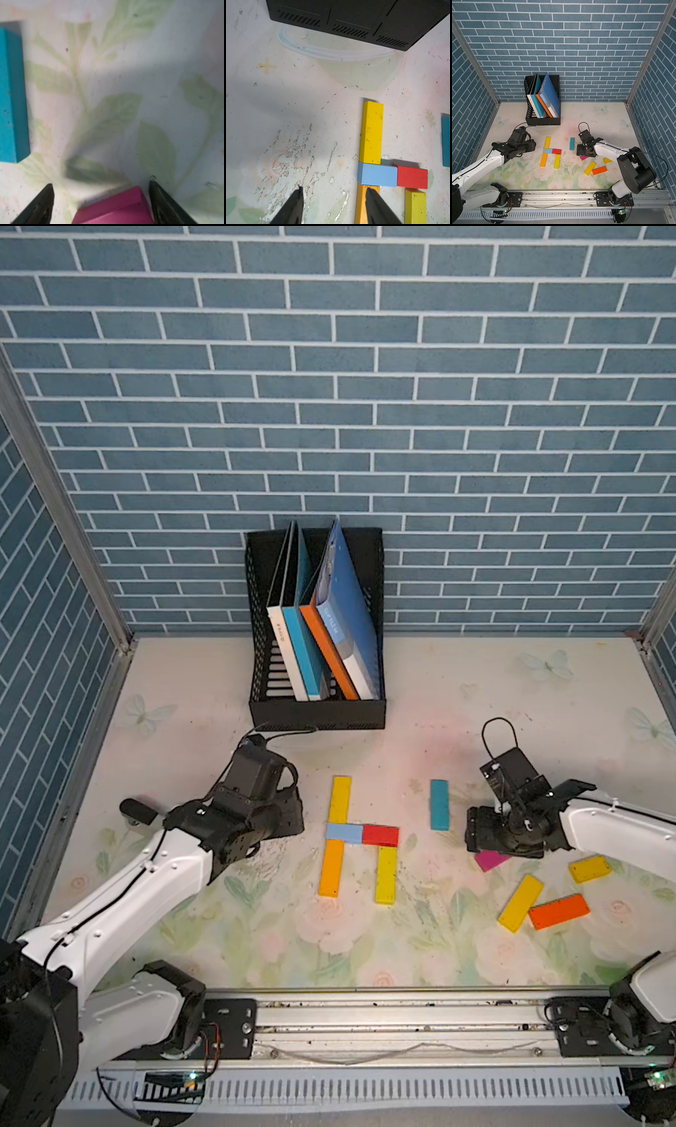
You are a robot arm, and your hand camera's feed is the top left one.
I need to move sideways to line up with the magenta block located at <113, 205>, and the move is 1.2 centimetres to the right.
